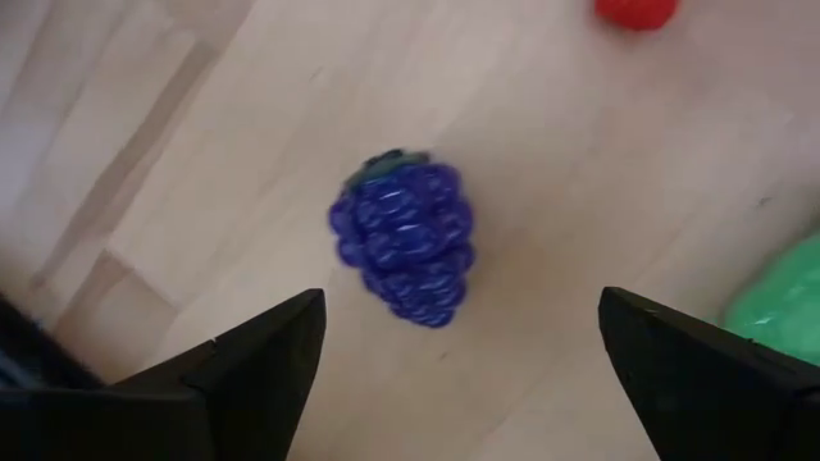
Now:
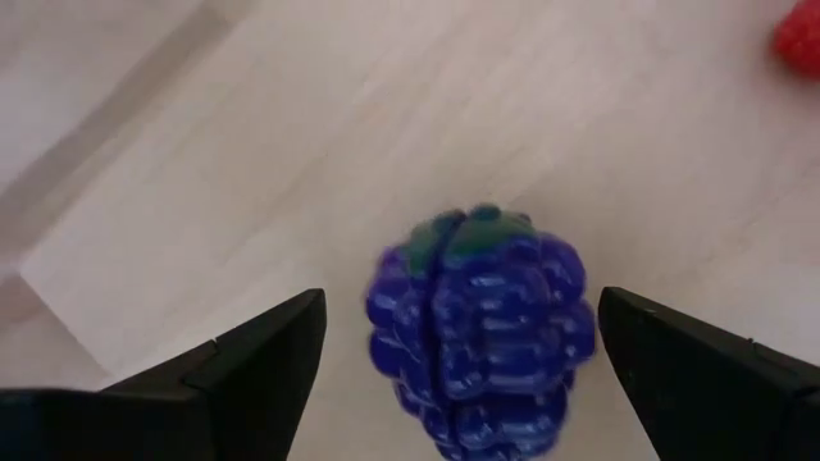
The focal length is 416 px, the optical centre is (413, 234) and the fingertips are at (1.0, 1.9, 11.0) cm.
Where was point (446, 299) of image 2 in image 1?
[366, 207]
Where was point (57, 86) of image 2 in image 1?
[107, 117]
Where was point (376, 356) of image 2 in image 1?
[344, 257]
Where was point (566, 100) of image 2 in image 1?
[461, 65]
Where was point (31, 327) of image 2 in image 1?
[119, 287]
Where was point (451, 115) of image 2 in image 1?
[385, 85]
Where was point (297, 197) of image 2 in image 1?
[286, 161]
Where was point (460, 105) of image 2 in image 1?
[391, 76]
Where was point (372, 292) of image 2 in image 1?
[329, 215]
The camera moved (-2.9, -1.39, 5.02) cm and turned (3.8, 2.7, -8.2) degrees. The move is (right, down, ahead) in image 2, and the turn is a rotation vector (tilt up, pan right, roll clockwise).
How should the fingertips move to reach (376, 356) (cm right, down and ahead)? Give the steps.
Same point in image 1: (344, 257)
Lens distortion: small
Without the rotation = (344, 257) rotated by (-3.8, -2.7, 8.2) degrees = (319, 273)
Shift in y = 273 - 356 = -83 px
Pixels from centre = 273 - 234 = 39 px
Depth = (focal length * move down - pixels from centre * move ahead) / shift = (416 * (-1.39) - 39 * 5.02) / (-83) = (-578.24 - 195.78) / (-83) = -774.02 / (-83) = 9.3 cm
Right of the camera = (x - centre x) * depth / focal length = (376 - 413) * 9.3 / 416 = -0.8 cm
Down from the camera = (y - centre y) * depth / focal length = (356 - 234) * 9.3 / 416 = 2.7 cm
From the fingertips = (right, down, depth) - fingertips = (-0.8, 2.7, 9.3) - (1.0, 1.9, 11.0) = (-1.8, 0.8, -1.7) cm
If I closed now, would that point be between the fingertips? yes
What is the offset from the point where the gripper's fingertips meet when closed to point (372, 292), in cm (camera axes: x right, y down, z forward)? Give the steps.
Same point in image 1: (329, 215)
Lens distortion: small
Without the rotation = (329, 215) rotated by (-3.8, -2.7, 8.2) degrees = (310, 229)
Shift in y = 229 - 292 = -63 px
Pixels from centre = 229 - 234 = -5 px
Depth = (focal length * move down - pixels from centre * move ahead) / shift = (416 * (-1.39) - (-5) * 5.02) / (-63) = (-578.24 - (-25.1)) / (-63) = -553.14 / (-63) = 8.8 cm
Right of the camera = (x - centre x) * depth / focal length = (372 - 413) * 8.8 / 416 = -0.9 cm
Down from the camera = (y - centre y) * depth / focal length = (292 - 234) * 8.8 / 416 = 1.2 cm
From the fingertips = (right, down, depth) - fingertips = (-0.9, 1.2, 8.8) - (1.0, 1.9, 11.0) = (-1.9, -0.7, -2.2) cm
If I closed now, would that point be between the fingertips? maybe
